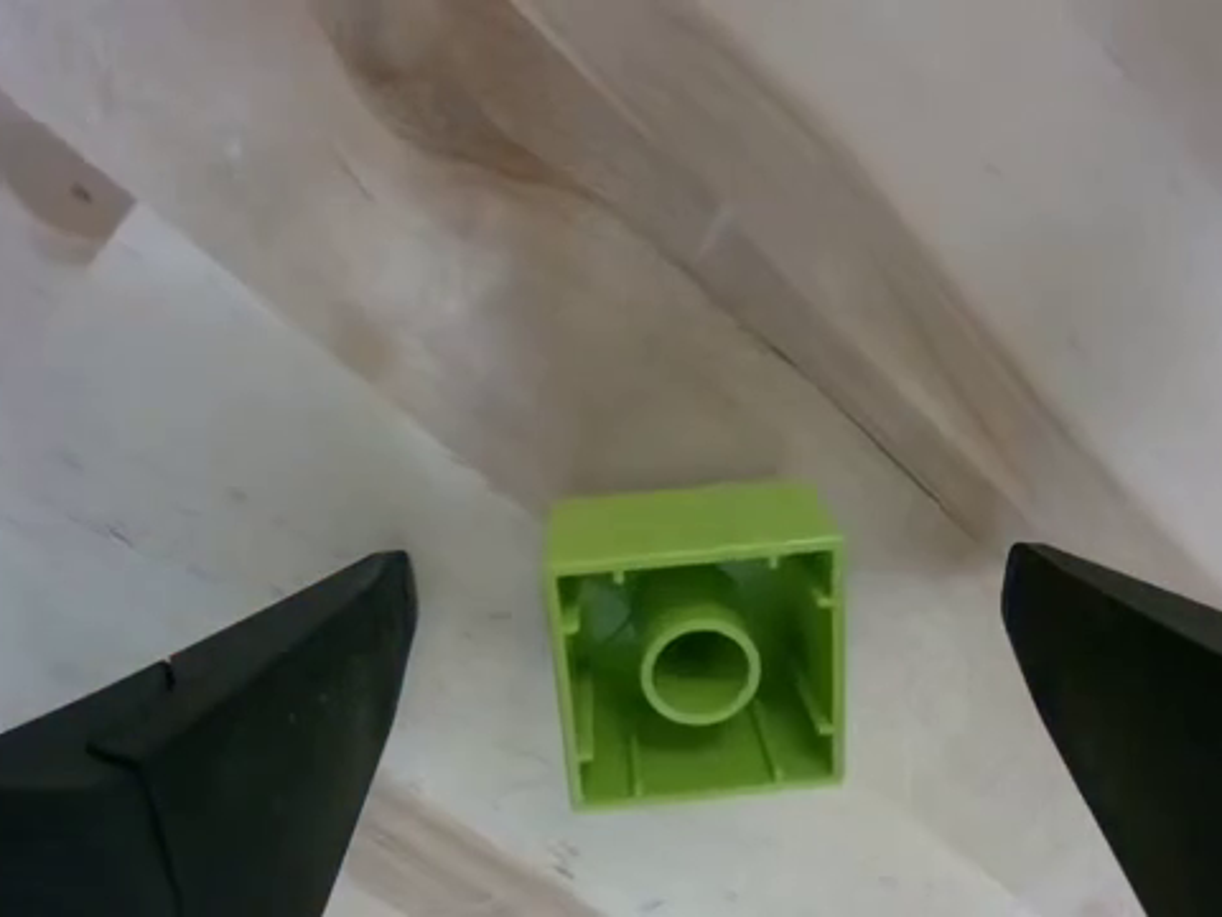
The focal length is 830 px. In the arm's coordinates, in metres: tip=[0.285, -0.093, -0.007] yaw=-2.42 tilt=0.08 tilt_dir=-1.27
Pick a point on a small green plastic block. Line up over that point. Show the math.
Small green plastic block: pixel (691, 571)
Going straight down, the gripper lands at: (729, 594)
Gap right in the picture ~ -0.006 m
Gap up in the picture ~ 0.008 m
Picture right, in the arm's axes = (cos(yaw), sin(yaw)) = (cos(-2.42), sin(-2.42)) = (-0.751, -0.661)
Picture up, in the arm's axes = (-sin(yaw), cos(yaw)) = (0.661, -0.751)
Move = gap right * picture right + gap up * picture up = -0.006 * (-0.751, -0.661) + 0.008 * (0.661, -0.751) = (0.010, -0.002) m
Goal = tip + move = (0.285, -0.093) + (0.010, -0.002) = (0.295, -0.095) m
Length of the move = sqrt(0.010**2 + (-0.002)**2) = 0.010 m
Lined up before moving (within 0.02 m)? 0.010 < 0.02, so yes
